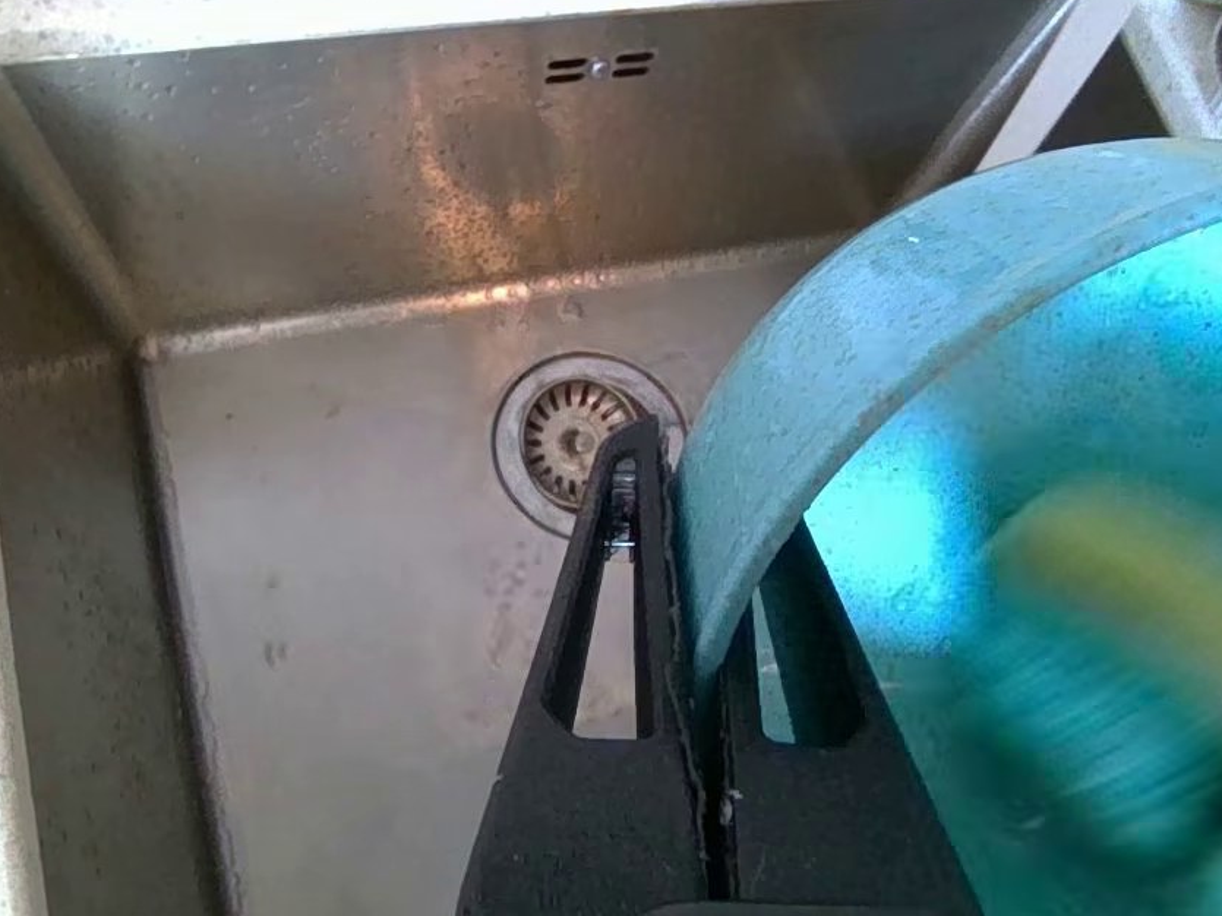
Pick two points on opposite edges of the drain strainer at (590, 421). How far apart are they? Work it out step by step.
Actual size: about 11.0 cm
Endpoints: (503, 483), (651, 379)
Size in the image = sqrt((651 - 503)^2 + (483 - 379)^2) = 181 px
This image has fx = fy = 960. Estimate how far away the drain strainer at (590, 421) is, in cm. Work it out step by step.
Depth = focal length * actual size / size in the image = 960 * 11.0 / 181 = 58.3 cm
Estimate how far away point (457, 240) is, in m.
0.51
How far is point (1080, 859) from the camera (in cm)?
16.1
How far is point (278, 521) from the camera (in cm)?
51.5
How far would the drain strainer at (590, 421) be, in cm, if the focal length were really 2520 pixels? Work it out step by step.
Depth = focal length * actual size / size in the image = 2520 * 11.0 / 181 = 153.1 cm
